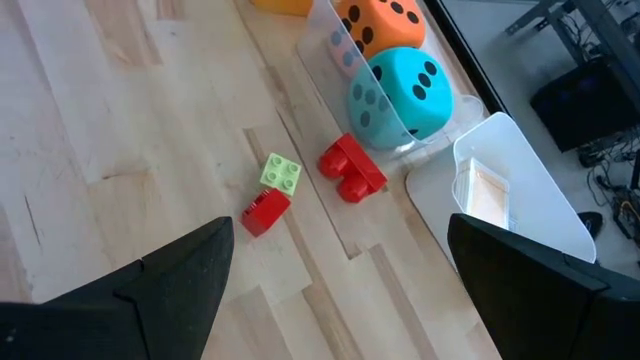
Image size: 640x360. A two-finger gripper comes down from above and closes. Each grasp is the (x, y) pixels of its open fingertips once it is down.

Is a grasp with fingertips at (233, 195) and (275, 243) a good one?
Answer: Yes

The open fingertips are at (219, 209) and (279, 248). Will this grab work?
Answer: Yes

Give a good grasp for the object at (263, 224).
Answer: [[240, 195], [279, 232]]

